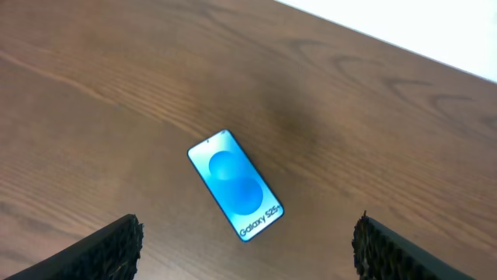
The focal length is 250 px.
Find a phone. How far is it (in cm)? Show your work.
Pixel: (251, 206)
Edge pixels: (206, 139), (265, 228)
Apparent span = sqrt((265 - 206)**2 + (228 - 139)**2) = 107 px
Actual span ~ 15.8 cm
Depth = focal length * actual span / apparent span = 250 * 15.8 / 107 = 36.9 cm
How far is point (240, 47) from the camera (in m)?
0.478
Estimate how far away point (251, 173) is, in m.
0.380
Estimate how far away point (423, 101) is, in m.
0.478
